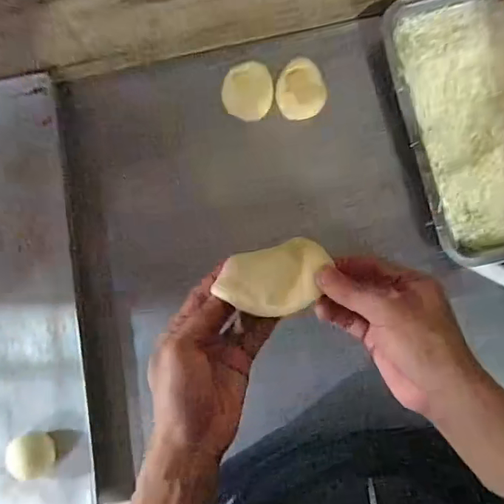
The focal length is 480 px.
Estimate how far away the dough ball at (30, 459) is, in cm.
58.1
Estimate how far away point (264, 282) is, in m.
0.372
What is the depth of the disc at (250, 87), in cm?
63.0
